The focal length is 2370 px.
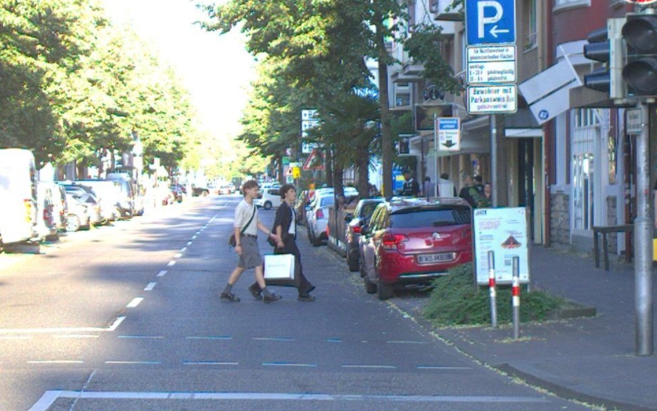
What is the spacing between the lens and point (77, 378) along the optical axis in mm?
19051

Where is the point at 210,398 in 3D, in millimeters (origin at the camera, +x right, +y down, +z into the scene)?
(-872, 1413, 17470)

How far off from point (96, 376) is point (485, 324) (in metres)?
8.78

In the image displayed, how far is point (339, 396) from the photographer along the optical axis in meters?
18.0

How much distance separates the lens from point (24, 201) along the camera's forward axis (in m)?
58.3

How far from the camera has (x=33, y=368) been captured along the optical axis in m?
20.1

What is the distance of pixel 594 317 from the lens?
27.4m

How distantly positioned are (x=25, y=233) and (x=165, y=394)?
134ft

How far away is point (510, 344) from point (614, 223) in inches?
976

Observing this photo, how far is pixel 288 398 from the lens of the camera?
17.6 m

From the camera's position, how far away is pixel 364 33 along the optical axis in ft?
173

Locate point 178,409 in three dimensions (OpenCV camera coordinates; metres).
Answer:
(-1.05, 1.42, 16.62)

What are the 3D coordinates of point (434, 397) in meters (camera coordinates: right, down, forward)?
(0.80, 1.44, 18.00)

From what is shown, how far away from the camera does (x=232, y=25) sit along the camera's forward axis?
5226cm

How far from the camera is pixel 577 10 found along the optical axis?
161ft
